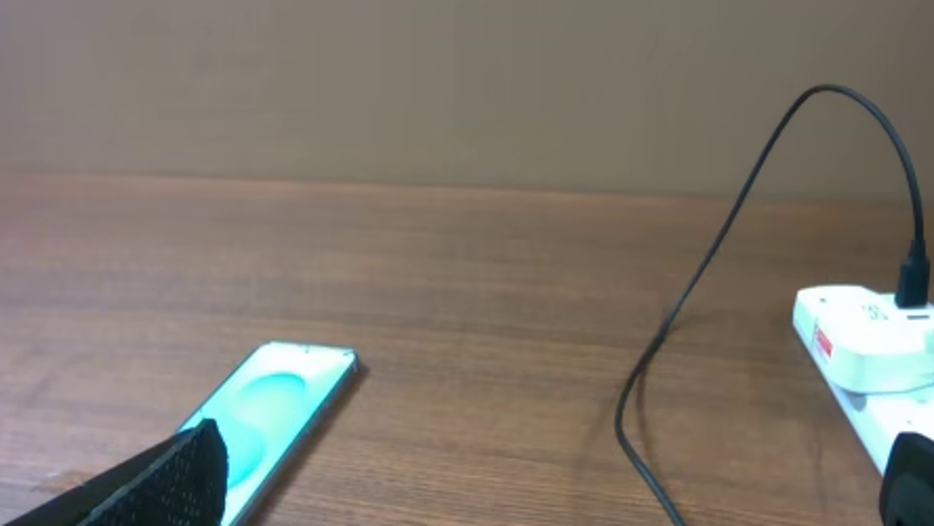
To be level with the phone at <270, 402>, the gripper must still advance 22cm.
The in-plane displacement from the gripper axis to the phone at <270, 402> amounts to 16cm left and 18cm down.
